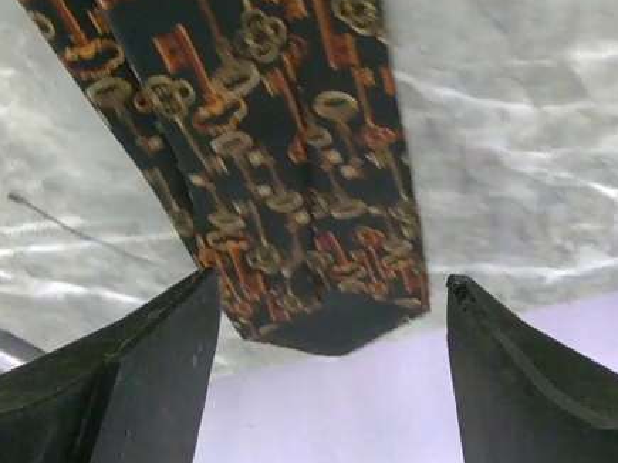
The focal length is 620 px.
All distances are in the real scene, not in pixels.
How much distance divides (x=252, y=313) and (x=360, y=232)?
5.7cm

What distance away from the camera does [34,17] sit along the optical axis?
11.9 cm

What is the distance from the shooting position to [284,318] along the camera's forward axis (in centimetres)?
24.1

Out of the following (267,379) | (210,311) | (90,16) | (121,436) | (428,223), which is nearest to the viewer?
(121,436)

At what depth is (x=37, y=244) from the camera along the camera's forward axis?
20.0 centimetres

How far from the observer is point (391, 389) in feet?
0.987

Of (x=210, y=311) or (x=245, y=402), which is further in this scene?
(x=245, y=402)

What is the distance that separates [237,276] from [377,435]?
13.3cm

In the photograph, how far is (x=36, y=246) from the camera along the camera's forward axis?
7.87 inches

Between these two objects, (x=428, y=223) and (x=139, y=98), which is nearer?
(x=139, y=98)

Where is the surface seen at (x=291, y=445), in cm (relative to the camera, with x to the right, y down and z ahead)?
(-0.8, 10.4, 30.5)

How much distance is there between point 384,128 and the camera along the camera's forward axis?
0.162 meters

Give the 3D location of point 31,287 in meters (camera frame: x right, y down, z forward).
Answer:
(-0.096, 0.019, 0.221)

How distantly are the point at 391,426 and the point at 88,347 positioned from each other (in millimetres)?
221

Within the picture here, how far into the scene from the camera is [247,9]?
0.403ft

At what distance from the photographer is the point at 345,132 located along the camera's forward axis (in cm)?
16.1

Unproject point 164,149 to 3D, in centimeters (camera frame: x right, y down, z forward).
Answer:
(-3.6, -2.0, 15.5)

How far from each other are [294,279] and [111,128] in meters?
0.089

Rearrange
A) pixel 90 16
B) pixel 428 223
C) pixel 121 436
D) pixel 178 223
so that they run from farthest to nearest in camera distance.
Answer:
pixel 428 223
pixel 178 223
pixel 90 16
pixel 121 436

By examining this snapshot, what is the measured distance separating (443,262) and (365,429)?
0.358 feet

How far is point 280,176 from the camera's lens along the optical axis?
167 mm

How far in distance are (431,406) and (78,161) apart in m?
0.203

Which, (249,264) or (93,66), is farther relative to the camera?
(249,264)
